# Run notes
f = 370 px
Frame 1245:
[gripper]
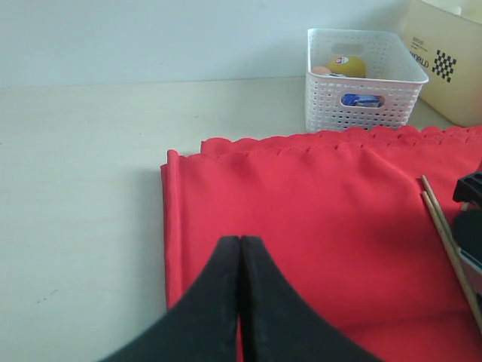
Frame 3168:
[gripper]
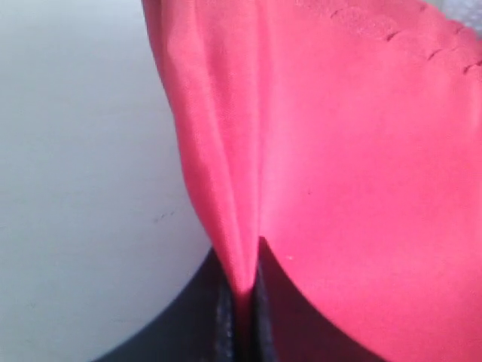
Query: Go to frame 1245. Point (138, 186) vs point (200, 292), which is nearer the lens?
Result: Point (200, 292) is closer to the camera.
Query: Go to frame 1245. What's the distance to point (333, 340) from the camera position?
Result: I'd estimate 2.6 in.
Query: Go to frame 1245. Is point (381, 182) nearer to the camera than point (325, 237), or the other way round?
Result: It's point (325, 237).
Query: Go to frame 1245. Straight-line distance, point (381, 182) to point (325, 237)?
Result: ~4.6 in
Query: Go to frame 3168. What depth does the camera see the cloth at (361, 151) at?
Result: About 8.9 in from the camera.
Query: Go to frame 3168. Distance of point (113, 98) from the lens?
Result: Looks like 9.5 in.
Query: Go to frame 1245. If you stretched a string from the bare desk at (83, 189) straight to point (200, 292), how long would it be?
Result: Approximately 14.8 in.
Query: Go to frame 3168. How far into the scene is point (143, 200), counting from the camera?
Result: About 8.8 in from the camera.
